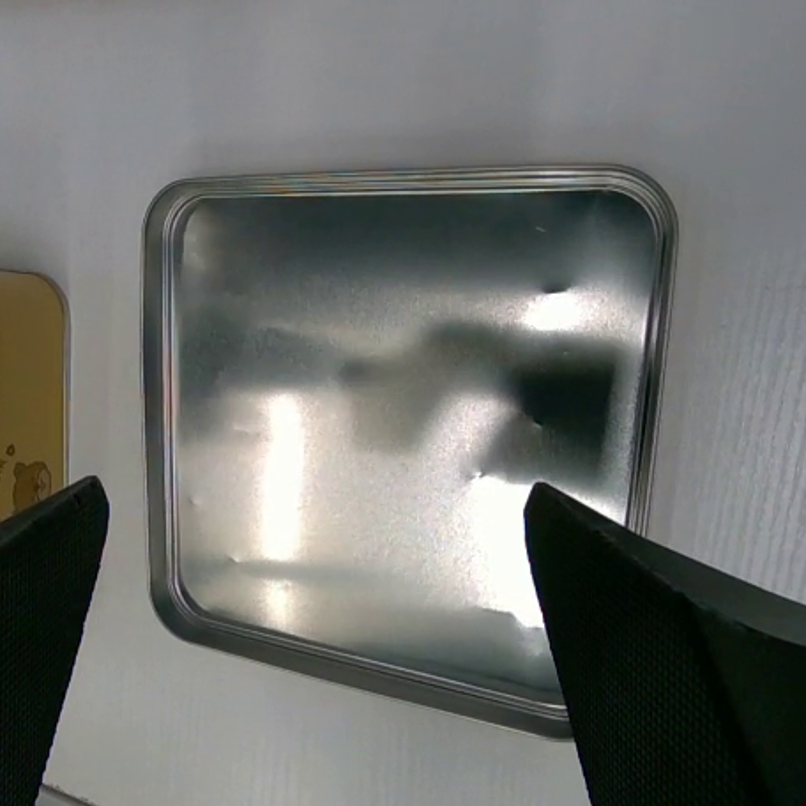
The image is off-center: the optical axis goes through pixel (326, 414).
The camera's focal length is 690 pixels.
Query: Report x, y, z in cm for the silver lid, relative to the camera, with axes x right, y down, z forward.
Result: (3.1, 0.8, 24.7)
